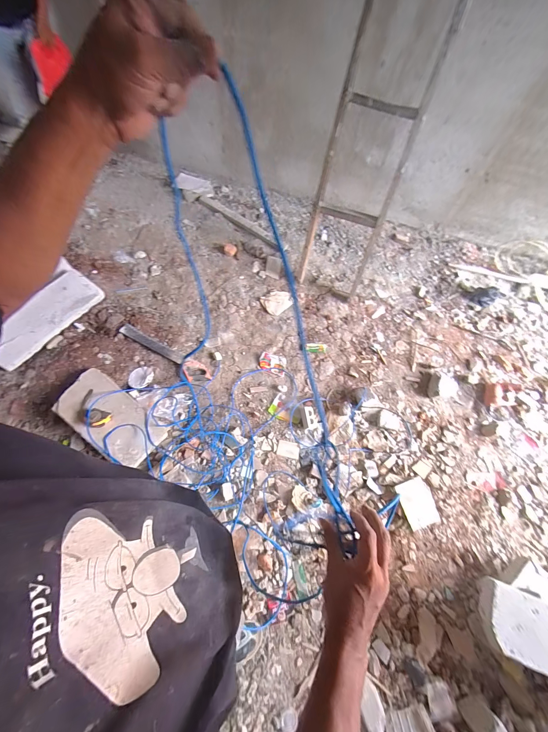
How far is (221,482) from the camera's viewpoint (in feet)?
4.12

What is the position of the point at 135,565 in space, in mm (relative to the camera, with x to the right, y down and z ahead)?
(-139, 200, 281)

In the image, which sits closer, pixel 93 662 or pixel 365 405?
pixel 93 662

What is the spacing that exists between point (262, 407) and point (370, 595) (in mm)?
1169

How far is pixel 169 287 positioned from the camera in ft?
5.53

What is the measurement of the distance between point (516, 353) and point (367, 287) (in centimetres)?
97.4

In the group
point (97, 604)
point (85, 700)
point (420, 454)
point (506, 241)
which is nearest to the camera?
point (85, 700)

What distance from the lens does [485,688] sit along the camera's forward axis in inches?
39.37

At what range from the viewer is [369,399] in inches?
59.26

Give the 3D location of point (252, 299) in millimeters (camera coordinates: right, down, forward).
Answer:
(-137, -420, 1767)

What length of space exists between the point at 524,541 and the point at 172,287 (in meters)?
2.16

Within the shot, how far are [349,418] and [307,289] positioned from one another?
893mm

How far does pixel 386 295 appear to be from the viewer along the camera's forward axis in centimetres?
191.3

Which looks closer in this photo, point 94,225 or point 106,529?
point 106,529

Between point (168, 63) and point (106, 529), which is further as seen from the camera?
point (106, 529)

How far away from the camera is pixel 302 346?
167.5cm

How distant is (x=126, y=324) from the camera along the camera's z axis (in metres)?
1.46

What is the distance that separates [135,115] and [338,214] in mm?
1521

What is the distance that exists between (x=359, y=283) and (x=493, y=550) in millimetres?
1526

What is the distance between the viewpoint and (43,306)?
1.31 metres

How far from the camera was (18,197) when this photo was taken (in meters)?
0.26

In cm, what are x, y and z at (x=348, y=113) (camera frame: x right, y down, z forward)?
(43.0, -144.6, 160.6)

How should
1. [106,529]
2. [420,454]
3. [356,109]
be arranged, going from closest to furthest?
[106,529]
[420,454]
[356,109]
